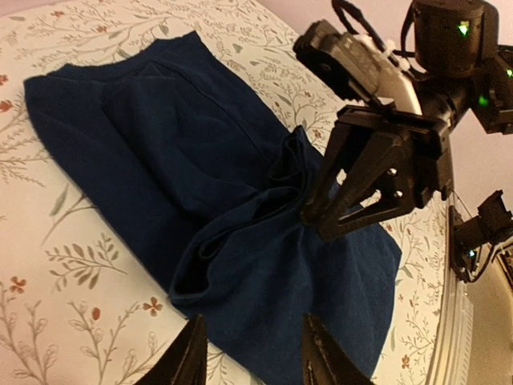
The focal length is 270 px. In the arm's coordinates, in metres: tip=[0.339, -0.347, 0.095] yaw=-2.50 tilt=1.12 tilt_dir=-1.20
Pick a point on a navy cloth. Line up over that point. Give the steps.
Navy cloth: at (191, 168)
Where the gripper would land: (186, 336)
Offset right in the image ≈ -0.016 m
Offset up in the image ≈ 0.123 m
Image right, in the arm's axes = (cos(yaw), sin(yaw)) = (cos(-2.50), sin(-2.50)) = (-0.801, -0.598)
Image up, in the arm's axes = (-sin(yaw), cos(yaw)) = (0.598, -0.801)
Move = offset right × image right + offset up × image up = -0.016 × (-0.801, -0.598) + 0.123 × (0.598, -0.801) = (0.086, -0.089) m
Goal = tip + move = (0.339, -0.347) + (0.086, -0.089) = (0.425, -0.436) m
Length of the move = √(0.086² + (-0.089)²) = 0.124 m
Lined up before the move (within 0.02 m)? 0.124 ≥ 0.02, so no
